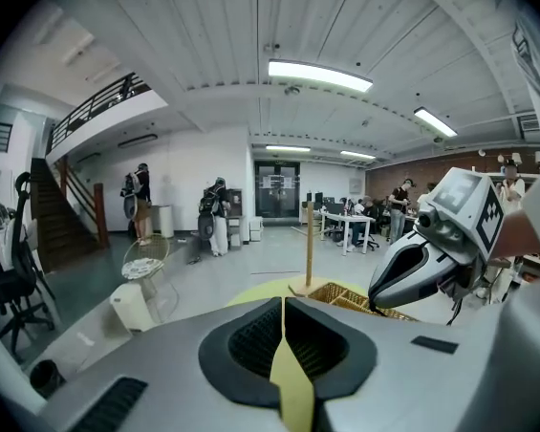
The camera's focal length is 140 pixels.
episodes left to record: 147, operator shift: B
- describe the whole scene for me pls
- It's a fisheye view of a large white-ceilinged workspace with strip lights, a staircase on the left and a brick wall on the right. Several people are around the room, some near a white table at the back. In the foreground there's a grey gripper with a dark opening, and another grey gripper with a black-and-white marker block is on the right.
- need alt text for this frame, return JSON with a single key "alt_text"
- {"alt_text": "Fisheye view of an open workspace with people, a staircase and two grey grippers in the foreground"}
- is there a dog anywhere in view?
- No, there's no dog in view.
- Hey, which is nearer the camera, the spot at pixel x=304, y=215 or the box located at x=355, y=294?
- the box located at x=355, y=294
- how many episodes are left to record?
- 147 episodes
